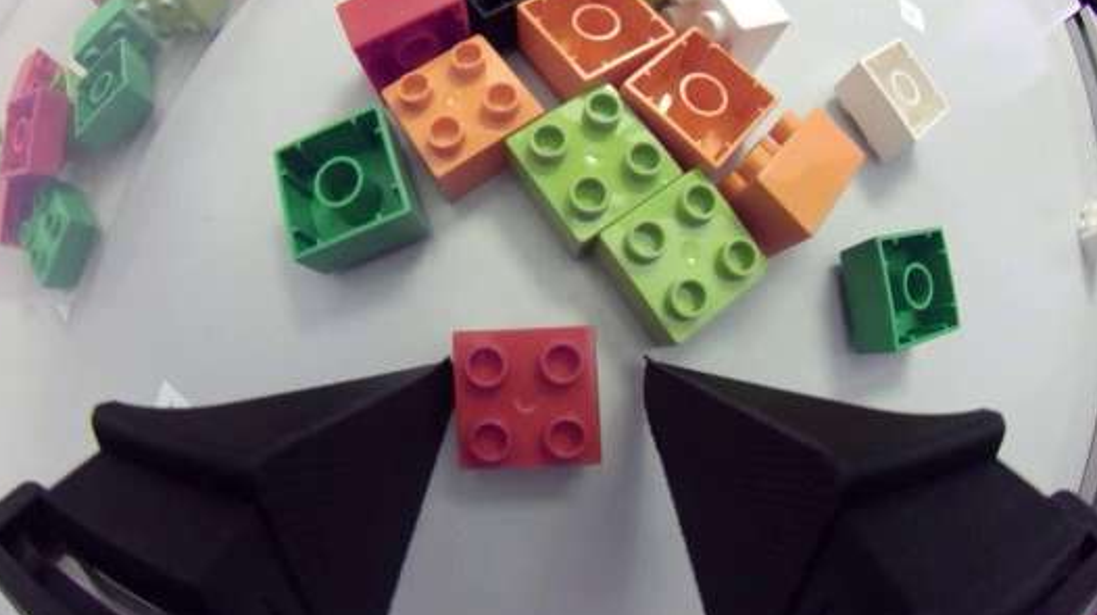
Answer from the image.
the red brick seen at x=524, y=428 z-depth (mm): 97
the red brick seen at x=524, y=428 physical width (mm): 31
